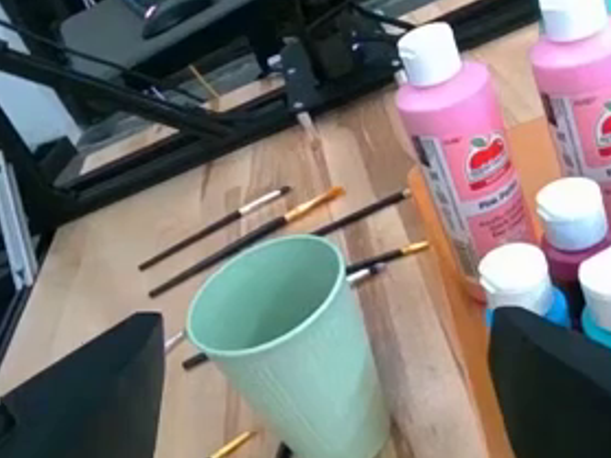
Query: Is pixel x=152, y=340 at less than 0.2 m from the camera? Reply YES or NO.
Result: YES
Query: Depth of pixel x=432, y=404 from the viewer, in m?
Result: 0.386
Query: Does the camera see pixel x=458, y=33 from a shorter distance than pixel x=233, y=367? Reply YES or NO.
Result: NO
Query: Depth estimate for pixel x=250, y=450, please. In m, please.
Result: 0.411
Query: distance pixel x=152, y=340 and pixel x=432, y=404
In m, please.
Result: 0.314
